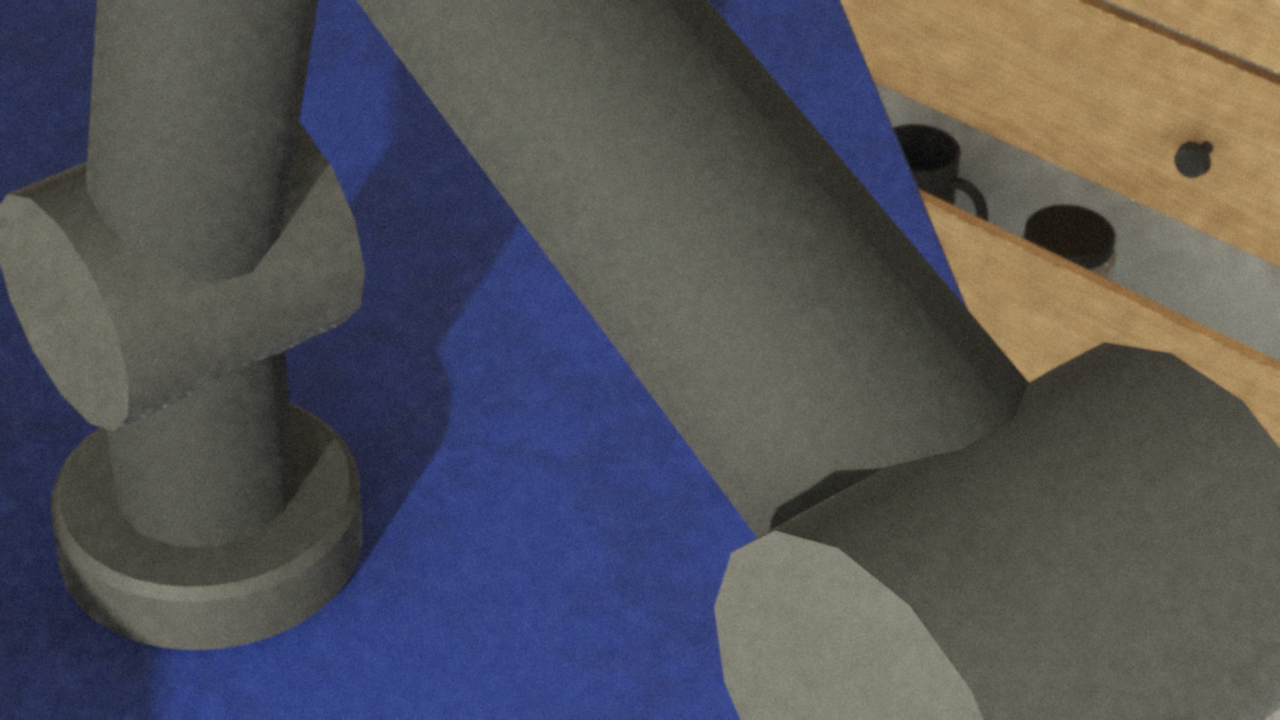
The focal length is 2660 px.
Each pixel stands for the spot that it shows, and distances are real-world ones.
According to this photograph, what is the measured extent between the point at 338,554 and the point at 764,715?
1.577ft

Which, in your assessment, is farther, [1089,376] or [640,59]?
[640,59]

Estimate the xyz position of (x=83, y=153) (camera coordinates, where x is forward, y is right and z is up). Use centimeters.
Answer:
(129.9, -27.2, 10.1)

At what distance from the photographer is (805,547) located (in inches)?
21.97

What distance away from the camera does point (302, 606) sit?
41.42 inches

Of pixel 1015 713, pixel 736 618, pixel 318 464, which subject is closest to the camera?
pixel 1015 713

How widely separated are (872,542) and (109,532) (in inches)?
22.13

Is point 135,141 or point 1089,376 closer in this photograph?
point 1089,376

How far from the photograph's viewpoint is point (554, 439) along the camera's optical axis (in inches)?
45.23

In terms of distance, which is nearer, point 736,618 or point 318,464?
point 736,618

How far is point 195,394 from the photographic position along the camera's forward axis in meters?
0.99

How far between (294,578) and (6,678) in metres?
0.12

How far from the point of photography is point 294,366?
118.1 cm

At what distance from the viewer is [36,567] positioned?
42.60 inches

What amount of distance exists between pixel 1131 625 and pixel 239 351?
49.6cm

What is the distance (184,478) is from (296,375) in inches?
6.40

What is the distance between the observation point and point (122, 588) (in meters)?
1.03

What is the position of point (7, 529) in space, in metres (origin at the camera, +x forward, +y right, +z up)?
(1.098, -0.261, -0.070)

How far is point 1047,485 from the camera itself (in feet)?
1.85

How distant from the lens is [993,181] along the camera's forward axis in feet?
7.29

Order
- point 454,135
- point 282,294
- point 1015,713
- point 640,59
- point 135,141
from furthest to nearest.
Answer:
point 454,135 > point 282,294 > point 135,141 > point 640,59 > point 1015,713

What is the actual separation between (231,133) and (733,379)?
0.33m

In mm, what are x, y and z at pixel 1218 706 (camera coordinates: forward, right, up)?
(573, 124, -75)
